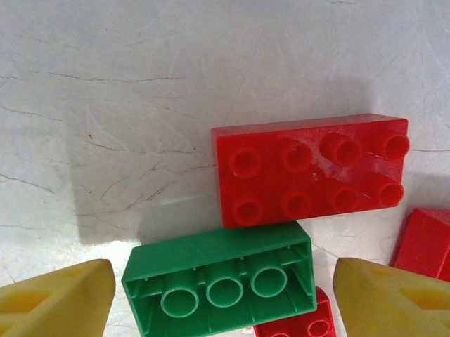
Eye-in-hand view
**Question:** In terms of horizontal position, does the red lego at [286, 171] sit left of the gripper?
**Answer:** no

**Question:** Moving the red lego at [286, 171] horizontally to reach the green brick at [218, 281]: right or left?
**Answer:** left

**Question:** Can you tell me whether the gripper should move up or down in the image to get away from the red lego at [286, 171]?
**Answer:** down

